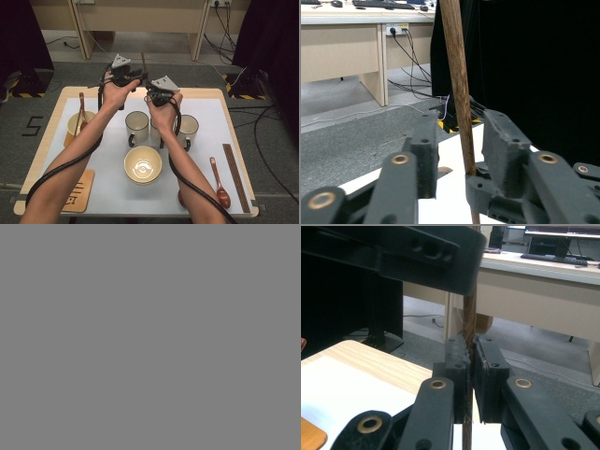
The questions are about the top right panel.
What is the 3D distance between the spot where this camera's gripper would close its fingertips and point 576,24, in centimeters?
109.8

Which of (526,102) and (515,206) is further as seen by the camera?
(526,102)

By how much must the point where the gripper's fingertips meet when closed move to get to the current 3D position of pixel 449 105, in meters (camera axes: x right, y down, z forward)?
(-0.019, -0.065, 1.537)

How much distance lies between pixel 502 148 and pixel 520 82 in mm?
1261

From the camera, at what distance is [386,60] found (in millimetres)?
1528

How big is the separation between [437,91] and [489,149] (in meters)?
1.561

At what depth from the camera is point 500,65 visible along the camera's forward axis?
4.364 feet

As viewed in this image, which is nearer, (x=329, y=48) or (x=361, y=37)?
(x=329, y=48)

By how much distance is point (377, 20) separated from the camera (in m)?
1.297

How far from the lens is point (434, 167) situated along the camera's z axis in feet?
0.265

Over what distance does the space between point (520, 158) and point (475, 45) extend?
1436mm

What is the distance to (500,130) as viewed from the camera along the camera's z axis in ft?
0.279

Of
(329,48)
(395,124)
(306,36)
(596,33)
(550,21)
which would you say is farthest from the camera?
(395,124)

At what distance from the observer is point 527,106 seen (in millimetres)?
1277

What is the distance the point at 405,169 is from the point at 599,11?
3.709 ft

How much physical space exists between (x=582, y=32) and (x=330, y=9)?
137.0 cm

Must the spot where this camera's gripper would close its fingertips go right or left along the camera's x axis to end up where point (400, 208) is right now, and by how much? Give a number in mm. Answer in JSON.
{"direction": "left", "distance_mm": 19}

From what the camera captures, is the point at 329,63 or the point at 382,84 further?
the point at 382,84

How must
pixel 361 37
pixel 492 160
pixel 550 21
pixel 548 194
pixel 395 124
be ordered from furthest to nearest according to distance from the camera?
pixel 395 124 → pixel 361 37 → pixel 550 21 → pixel 492 160 → pixel 548 194

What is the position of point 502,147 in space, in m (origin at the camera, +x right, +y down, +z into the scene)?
(0.020, 0.014, 0.080)

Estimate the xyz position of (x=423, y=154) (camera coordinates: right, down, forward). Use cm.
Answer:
(-1.0, 1.6, 7.8)

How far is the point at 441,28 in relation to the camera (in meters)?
1.351

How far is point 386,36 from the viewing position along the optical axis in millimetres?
1417

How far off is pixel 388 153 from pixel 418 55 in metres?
0.828

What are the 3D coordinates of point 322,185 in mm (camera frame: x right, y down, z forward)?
(-680, 388, 1041)

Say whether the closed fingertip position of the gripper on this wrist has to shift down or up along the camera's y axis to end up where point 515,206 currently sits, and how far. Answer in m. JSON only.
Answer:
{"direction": "down", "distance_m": 0.043}

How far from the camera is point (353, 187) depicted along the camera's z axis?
1.182 feet
